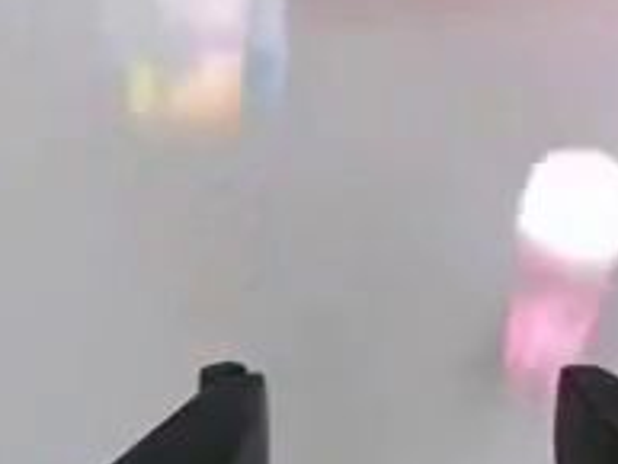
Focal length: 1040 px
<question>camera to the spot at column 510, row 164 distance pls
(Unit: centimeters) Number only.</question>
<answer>35</answer>
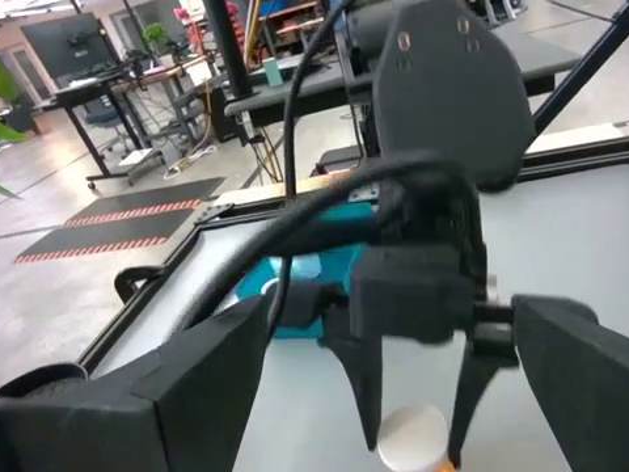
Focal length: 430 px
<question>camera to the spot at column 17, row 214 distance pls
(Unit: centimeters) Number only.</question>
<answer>445</answer>
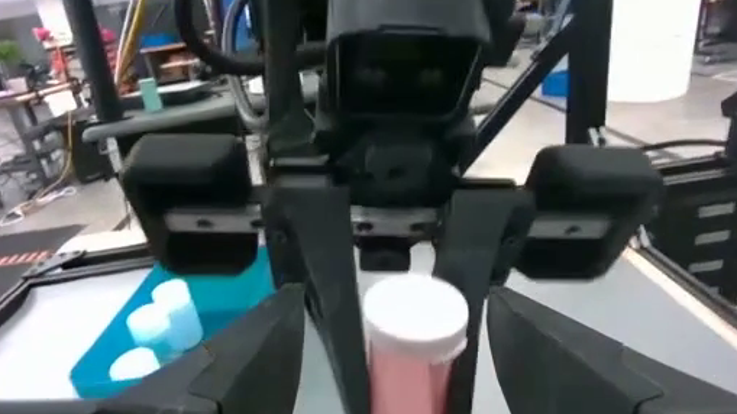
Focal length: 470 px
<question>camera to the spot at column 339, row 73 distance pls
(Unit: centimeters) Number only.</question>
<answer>15</answer>
